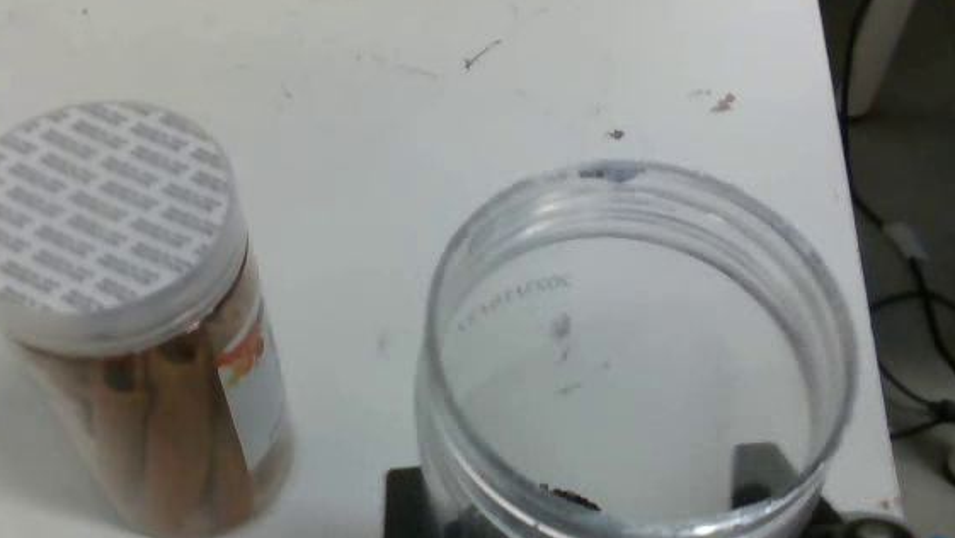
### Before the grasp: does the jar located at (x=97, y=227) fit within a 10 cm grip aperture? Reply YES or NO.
YES.

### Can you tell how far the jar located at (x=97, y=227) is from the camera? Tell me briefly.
22.8 cm.

